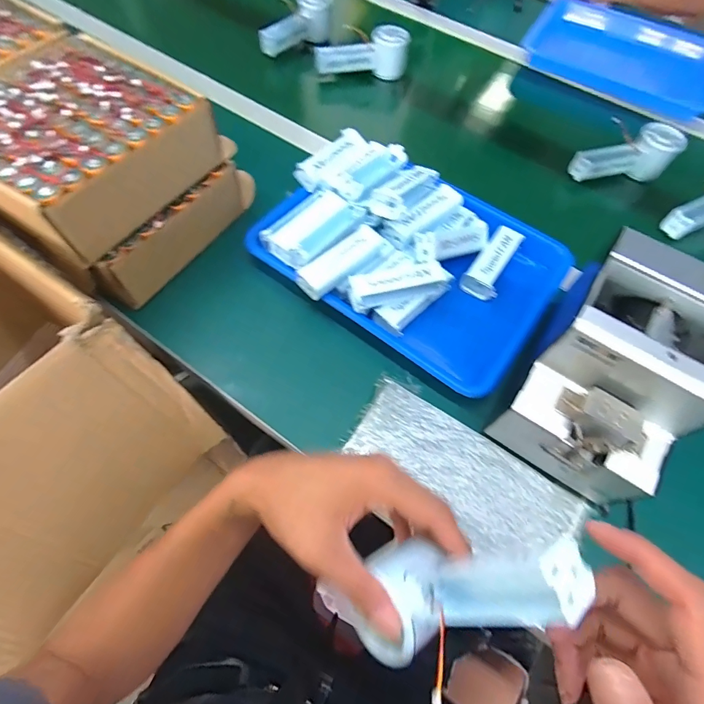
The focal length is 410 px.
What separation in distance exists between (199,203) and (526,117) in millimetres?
991

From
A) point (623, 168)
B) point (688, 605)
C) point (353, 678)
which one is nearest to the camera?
point (688, 605)

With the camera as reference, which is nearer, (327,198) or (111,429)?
(111,429)

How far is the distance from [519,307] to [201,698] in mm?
539

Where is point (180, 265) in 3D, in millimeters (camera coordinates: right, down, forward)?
(-203, -103, 480)

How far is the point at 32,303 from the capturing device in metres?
0.630

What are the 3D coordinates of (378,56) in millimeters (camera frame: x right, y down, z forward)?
(44, -491, 676)

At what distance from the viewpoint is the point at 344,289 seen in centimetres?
46.3

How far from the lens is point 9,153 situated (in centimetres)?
34.6

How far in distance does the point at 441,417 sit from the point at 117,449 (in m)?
0.317

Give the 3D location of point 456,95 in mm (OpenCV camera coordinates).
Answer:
(291, -711, 1128)

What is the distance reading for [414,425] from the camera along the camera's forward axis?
416 millimetres

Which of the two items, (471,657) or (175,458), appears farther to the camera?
(471,657)

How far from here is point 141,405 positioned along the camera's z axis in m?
0.387

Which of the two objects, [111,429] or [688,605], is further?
[111,429]

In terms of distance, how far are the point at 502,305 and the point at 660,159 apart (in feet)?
1.183

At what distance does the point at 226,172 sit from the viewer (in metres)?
0.471

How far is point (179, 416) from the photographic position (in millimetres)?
412

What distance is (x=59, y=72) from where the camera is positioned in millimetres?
409

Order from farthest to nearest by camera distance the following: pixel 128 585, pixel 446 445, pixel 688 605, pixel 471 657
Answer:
pixel 471 657 > pixel 446 445 > pixel 128 585 > pixel 688 605

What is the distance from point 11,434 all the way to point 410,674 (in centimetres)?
47.1

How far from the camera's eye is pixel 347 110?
118.8 centimetres

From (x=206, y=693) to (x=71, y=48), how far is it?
26.92 inches
